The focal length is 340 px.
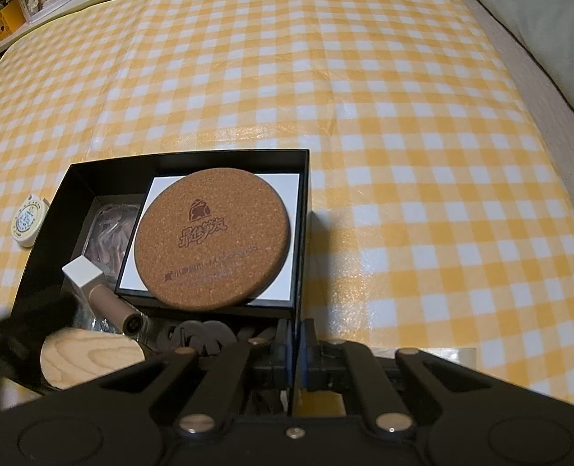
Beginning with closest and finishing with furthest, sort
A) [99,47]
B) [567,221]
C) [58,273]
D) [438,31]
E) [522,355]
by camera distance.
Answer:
[522,355] → [58,273] → [567,221] → [438,31] → [99,47]

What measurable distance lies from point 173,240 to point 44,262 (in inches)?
4.53

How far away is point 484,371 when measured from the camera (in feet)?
0.611

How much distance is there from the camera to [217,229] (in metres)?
0.193

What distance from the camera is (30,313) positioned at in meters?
0.183

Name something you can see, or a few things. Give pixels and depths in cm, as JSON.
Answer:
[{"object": "small round tin", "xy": [27, 222], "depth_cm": 26.8}, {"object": "round cork coaster", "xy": [212, 237], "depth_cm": 19.1}, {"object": "checked cloth", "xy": [381, 111], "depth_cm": 30.5}, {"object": "black box", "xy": [182, 159], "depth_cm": 22.4}, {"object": "white-topped case", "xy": [277, 188], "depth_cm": 21.3}, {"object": "white-capped brown tube", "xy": [104, 292], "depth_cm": 19.3}]

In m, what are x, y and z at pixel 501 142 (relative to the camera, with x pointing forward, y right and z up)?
(0.281, 0.216, 0.094)

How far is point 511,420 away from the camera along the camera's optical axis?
1.84 inches

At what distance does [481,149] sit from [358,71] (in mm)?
156

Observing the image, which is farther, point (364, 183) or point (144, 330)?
point (364, 183)

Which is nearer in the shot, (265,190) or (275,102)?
(265,190)

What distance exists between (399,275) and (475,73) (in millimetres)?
290

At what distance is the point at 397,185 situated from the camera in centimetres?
26.7

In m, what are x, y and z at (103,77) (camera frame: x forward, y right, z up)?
(0.376, -0.253, 0.214)

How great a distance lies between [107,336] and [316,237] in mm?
163

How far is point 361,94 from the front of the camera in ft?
1.043

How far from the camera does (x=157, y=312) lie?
0.636 ft

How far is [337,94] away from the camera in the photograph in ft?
1.048
